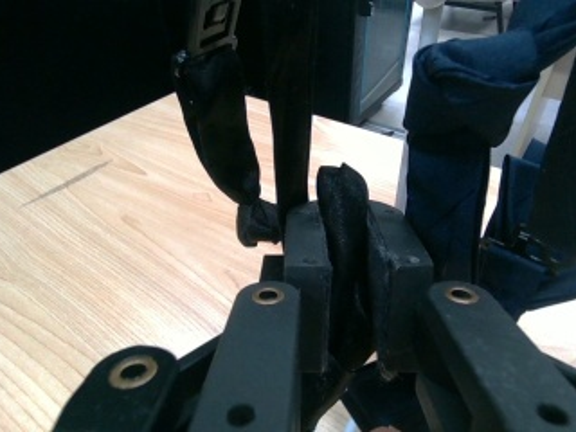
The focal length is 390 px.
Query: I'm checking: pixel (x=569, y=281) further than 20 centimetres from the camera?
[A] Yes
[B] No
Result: B
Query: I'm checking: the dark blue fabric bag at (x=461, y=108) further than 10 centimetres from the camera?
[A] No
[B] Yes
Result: A
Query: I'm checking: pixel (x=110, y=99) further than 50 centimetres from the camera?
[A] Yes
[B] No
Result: A
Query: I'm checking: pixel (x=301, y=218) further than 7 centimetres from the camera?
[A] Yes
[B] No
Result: A
